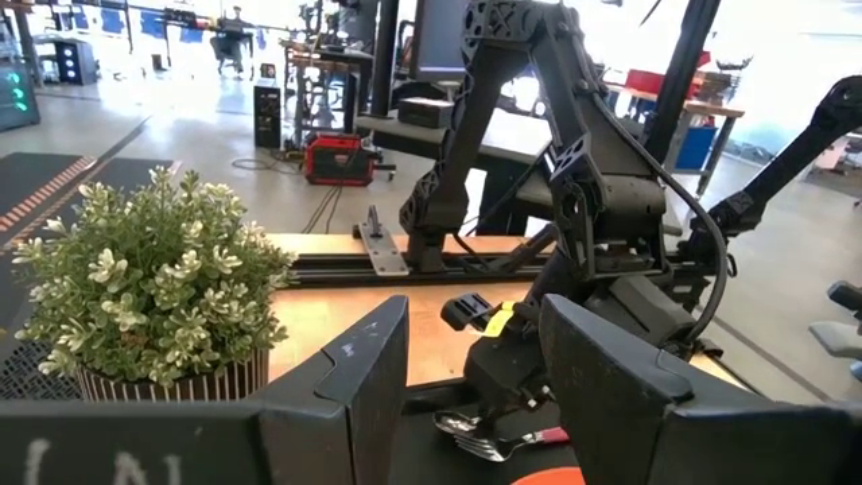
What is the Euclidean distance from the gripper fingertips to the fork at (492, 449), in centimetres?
Close to 36.1 centimetres.
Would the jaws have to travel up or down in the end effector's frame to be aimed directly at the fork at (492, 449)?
Move the gripper down.
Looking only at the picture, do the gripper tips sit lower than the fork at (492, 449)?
No.
